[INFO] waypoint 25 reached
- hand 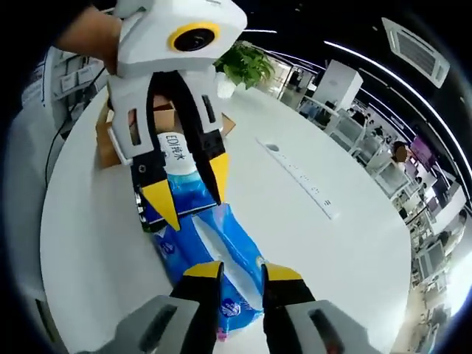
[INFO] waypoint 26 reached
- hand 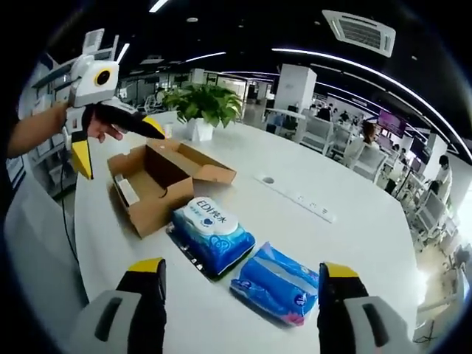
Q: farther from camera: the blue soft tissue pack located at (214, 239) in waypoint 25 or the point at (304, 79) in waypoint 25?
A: The point at (304, 79) in waypoint 25
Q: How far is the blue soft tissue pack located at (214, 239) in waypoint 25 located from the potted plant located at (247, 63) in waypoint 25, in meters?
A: Around 0.656 m
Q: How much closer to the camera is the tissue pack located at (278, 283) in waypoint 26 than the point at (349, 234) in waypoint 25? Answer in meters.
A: 0.099 m
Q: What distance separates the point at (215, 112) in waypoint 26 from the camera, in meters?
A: Around 0.645 m
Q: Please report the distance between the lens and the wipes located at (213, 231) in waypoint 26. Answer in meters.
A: Around 0.241 m
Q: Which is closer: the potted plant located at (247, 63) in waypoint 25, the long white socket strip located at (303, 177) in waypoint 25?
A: The long white socket strip
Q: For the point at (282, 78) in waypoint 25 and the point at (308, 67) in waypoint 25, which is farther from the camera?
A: The point at (282, 78) in waypoint 25
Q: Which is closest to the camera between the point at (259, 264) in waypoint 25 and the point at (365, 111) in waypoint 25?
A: The point at (259, 264) in waypoint 25
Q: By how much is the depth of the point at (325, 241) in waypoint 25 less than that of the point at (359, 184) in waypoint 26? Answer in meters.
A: 0.388 m
